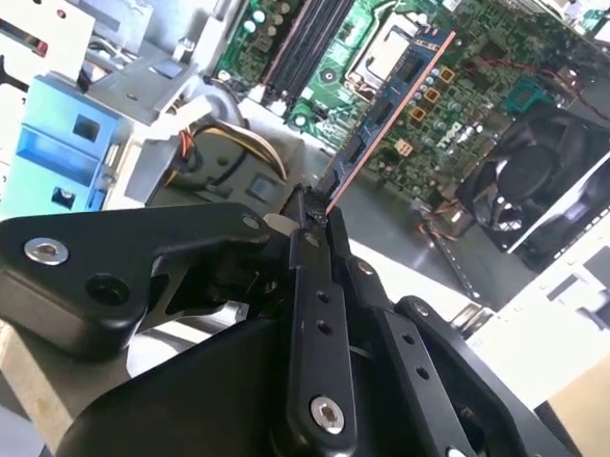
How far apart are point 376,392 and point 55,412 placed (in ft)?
0.18

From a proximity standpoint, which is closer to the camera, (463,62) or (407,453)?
(407,453)

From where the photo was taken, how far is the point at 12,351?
66 mm

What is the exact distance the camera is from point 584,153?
0.25 meters

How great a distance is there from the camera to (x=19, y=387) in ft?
0.22

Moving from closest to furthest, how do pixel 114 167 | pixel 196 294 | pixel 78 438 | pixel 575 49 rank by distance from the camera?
pixel 78 438
pixel 196 294
pixel 114 167
pixel 575 49

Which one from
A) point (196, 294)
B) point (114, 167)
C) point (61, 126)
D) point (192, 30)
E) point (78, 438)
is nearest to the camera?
point (78, 438)

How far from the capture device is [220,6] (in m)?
0.32

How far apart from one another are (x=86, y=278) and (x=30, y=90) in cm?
16.3

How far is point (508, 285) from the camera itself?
0.916 feet

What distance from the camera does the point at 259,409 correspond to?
66 mm

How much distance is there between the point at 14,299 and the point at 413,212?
352 mm

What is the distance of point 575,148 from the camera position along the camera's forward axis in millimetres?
259

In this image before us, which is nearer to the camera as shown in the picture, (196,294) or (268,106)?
(196,294)

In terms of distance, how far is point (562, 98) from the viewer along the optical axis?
0.32 metres

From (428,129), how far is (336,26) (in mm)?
121

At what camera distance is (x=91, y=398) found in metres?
0.06

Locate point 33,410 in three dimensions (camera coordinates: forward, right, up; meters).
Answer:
(0.063, -0.043, -0.029)

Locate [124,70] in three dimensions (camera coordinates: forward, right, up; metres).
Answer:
(0.248, -0.110, 0.096)

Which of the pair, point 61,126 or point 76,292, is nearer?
point 76,292

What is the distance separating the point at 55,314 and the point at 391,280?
9.11 inches

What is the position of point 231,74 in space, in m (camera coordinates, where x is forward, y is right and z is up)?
(0.334, -0.060, 0.125)

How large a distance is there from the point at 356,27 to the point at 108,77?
19.1cm
